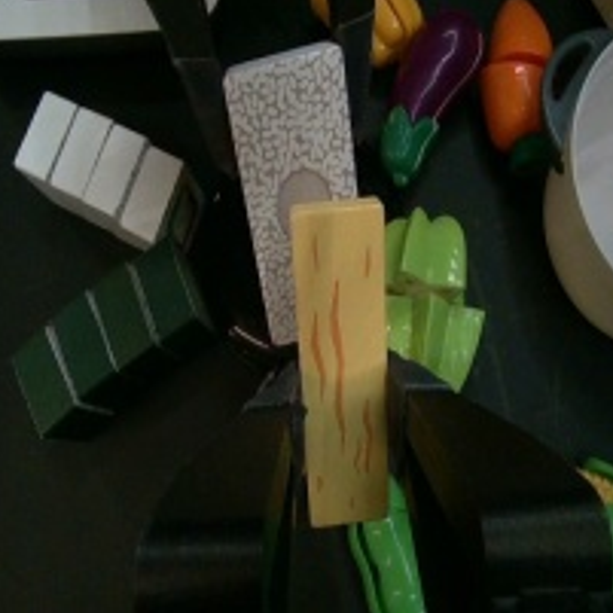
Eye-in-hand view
**the spot at [330, 568] further from lens than the egg slab at [340, 349]
(Y/N)**
Y.

**Would you say the spot at [343, 498] sits under 3.9 inches away from the camera? (Y/N)**
N.

**Compute the depth of the spot at [471, 376] in camera coordinates. (in inches) Answer in a sentence.**
The spot at [471, 376] sits 9.9 inches from the camera.

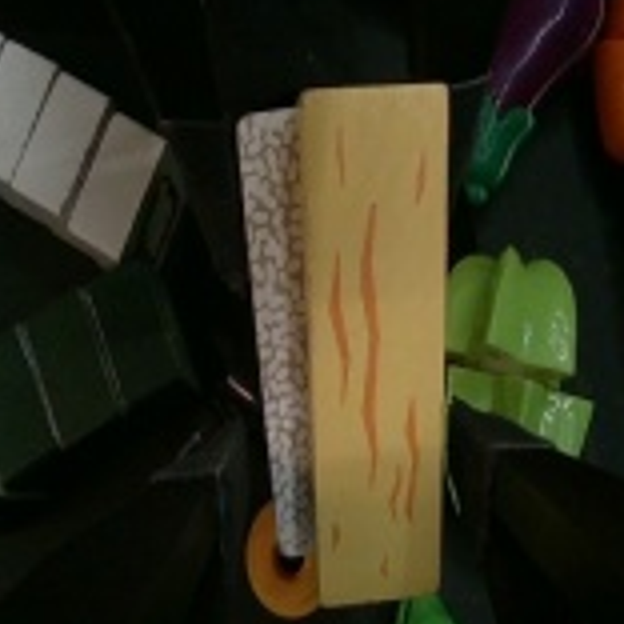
**the spot at [414, 474] further from lens than the spot at [106, 618]
(Y/N)**
Y.

**Would you say the yellow egg slab at [374, 338] sits under 3 inches away from the camera? (Y/N)**
N.

**Compute the depth of the spot at [106, 278] in camera coordinates. (in inches) Answer in a sentence.**
The spot at [106, 278] sits 8.6 inches from the camera.

